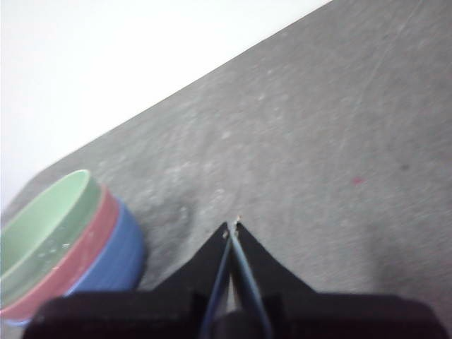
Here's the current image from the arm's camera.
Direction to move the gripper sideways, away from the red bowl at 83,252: right.
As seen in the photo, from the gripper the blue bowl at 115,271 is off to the left.
